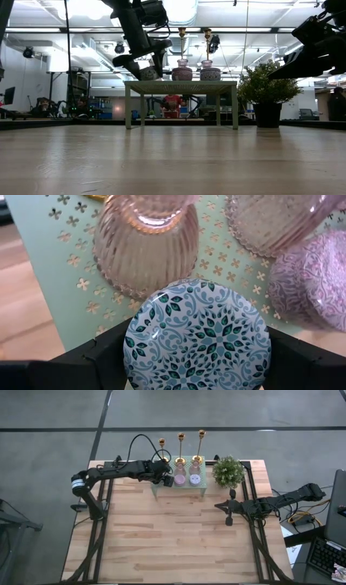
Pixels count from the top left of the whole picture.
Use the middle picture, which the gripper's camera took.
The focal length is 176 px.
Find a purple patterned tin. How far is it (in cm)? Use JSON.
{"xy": [313, 288], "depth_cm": 9.3}
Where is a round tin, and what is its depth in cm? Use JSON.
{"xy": [197, 341], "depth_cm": 7.3}
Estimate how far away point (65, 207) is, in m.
0.11
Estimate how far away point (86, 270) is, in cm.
11.1
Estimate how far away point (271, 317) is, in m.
0.13
